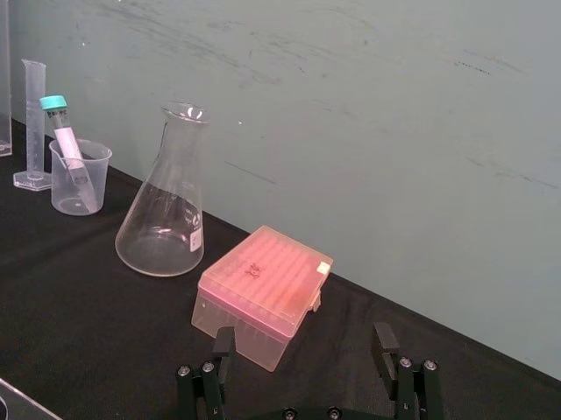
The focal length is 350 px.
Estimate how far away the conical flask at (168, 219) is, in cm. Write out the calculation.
Actual size ≈ 15.0 cm
Edges: (148, 275), (206, 118)
Size in pixels = √((206 − 148)² + (275 − 118)²) = 167 px
Depth = focal length × actual size / size in pixels = 350 × 15.0 / 167 = 31.4 cm
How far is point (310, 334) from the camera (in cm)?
32.0
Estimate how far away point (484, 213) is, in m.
0.556
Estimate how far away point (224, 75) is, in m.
0.639
